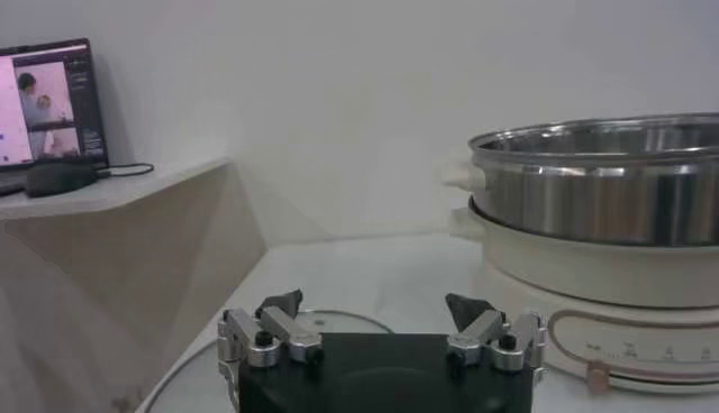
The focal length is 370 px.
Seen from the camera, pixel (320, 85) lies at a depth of 72.0 centimetres.
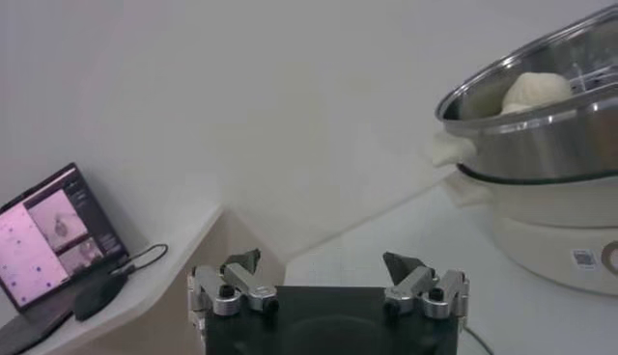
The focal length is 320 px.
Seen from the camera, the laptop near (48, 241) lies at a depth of 75.0 centimetres.
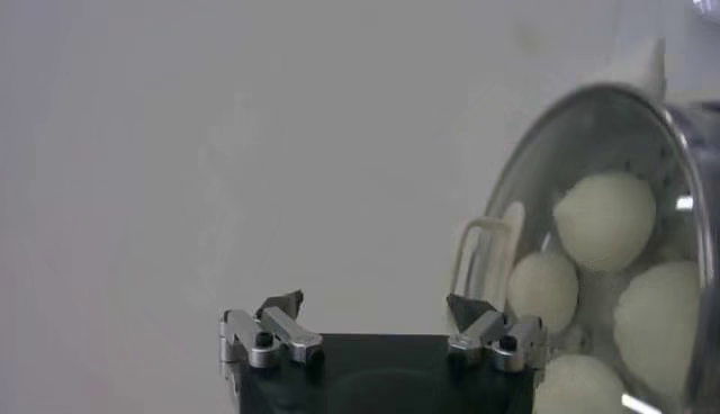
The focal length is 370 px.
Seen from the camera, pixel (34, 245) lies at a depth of 53.9 centimetres.
